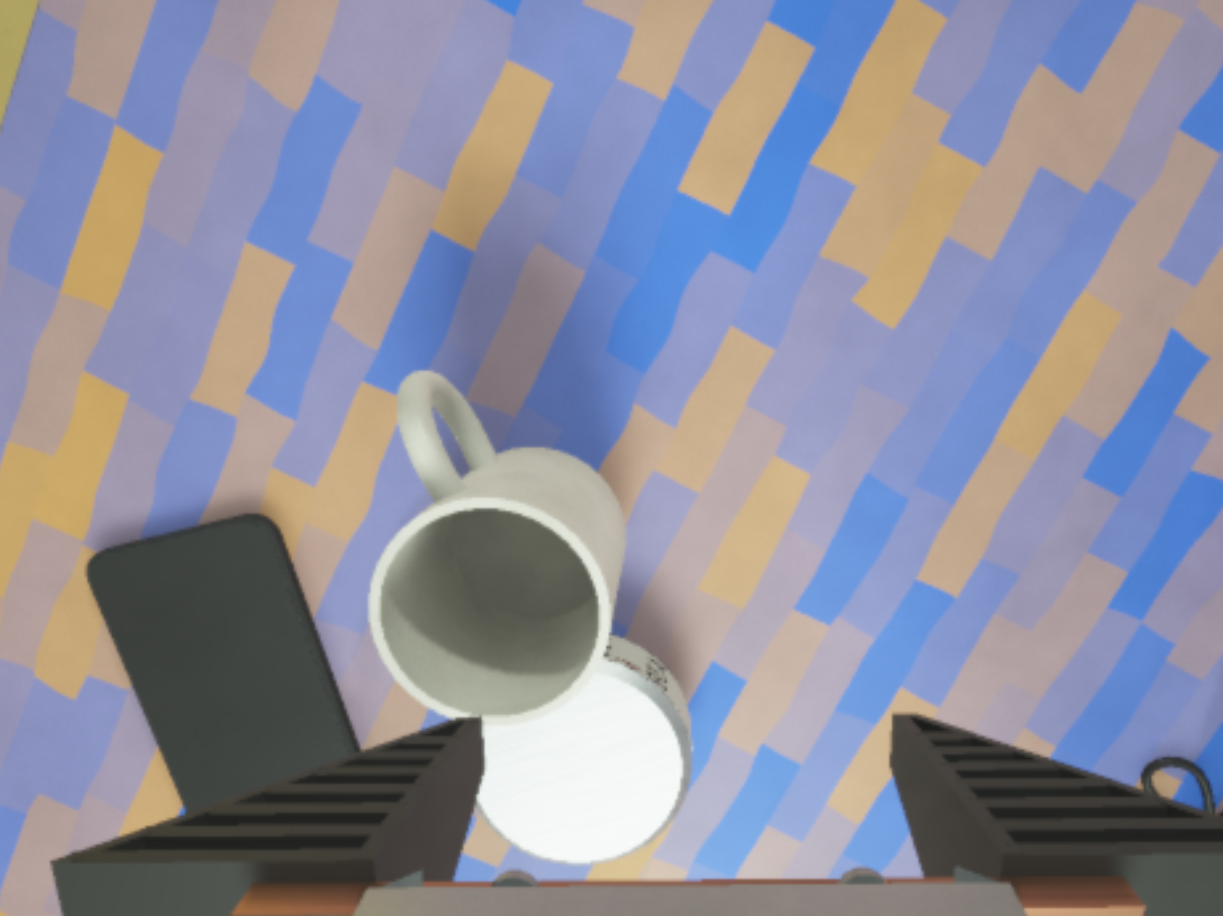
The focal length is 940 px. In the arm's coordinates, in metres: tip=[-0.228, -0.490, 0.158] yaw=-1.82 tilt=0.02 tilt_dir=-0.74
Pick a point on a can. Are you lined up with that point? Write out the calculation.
Can: at (594, 766)
Going straight down, the gripper lands at: (679, 487)
Offset right in the picture ~ -0.032 m
Offset up in the picture ~ -0.097 m
Picture right, in the arm's axes = (cos(yaw), sin(yaw)) = (cos(-1.82), sin(-1.82)) = (-0.247, -0.969)
Picture up, in the arm's axes = (-sin(yaw), cos(yaw)) = (0.969, -0.247)
Move = offset right * picture right + offset up * picture up = -0.032 * (-0.247, -0.969) + (-0.097) * (0.969, -0.247) = (-0.086, 0.055) m
New position = tip + move = (-0.228, -0.490) + (-0.086, 0.055) = (-0.314, -0.435) m
Distance to move = sqrt((-0.086)**2 + 0.055**2) = 0.102 m
Lined up (within 0.02 m)? 0.102 >= 0.02, so no
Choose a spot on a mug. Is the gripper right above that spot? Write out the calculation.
Mug: at (496, 573)
Going straight down, the gripper lands at: (679, 487)
Offset right in the picture ~ -0.069 m
Offset up in the picture ~ -0.032 m
Picture right, in the arm's axes = (cos(yaw), sin(yaw)) = (cos(-1.82), sin(-1.82)) = (-0.247, -0.969)
Picture up, in the arm's axes = (-sin(yaw), cos(yaw)) = (0.969, -0.247)
Move = offset right * picture right + offset up * picture up = -0.069 * (-0.247, -0.969) + (-0.032) * (0.969, -0.247) = (-0.014, 0.075) m
New position = tip + move = (-0.228, -0.490) + (-0.014, 0.075) = (-0.242, -0.415) m
Distance to move = sqrt((-0.014)**2 + 0.075**2) = 0.076 m
Lined up (within 0.02 m)? 0.076 >= 0.02, so no
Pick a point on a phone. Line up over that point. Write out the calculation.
Phone: at (223, 655)
Going straight down, the gripper lands at: (679, 487)
Offset right in the picture ~ -0.174 m
Offset up in the picture ~ -0.062 m
Picture right, in the arm's axes = (cos(yaw), sin(yaw)) = (cos(-1.82), sin(-1.82)) = (-0.247, -0.969)
Picture up, in the arm's axes = (-sin(yaw), cos(yaw)) = (0.969, -0.247)
Move = offset right * picture right + offset up * picture up = -0.174 * (-0.247, -0.969) + (-0.062) * (0.969, -0.247) = (-0.017, 0.184) m
New position = tip + move = (-0.228, -0.490) + (-0.017, 0.184) = (-0.245, -0.306) m
Distance to move = sqrt((-0.017)**2 + 0.184**2) = 0.185 m
Lined up already (within 0.02 m)? 0.185 >= 0.02, so no
